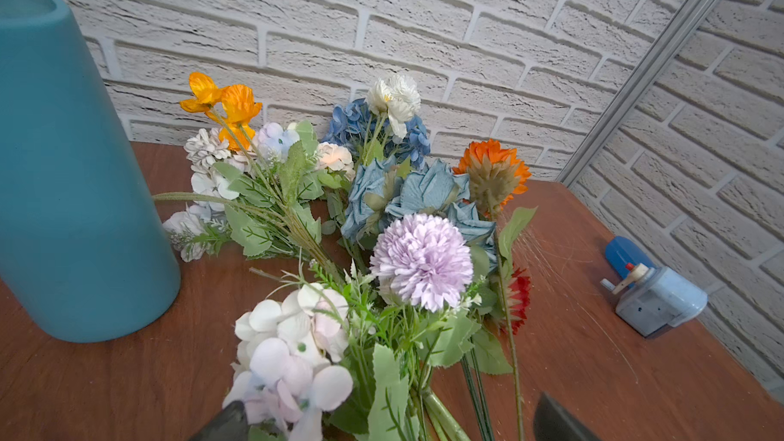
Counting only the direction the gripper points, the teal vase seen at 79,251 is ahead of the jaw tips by 4.0 inches.
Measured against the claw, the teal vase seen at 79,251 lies left.
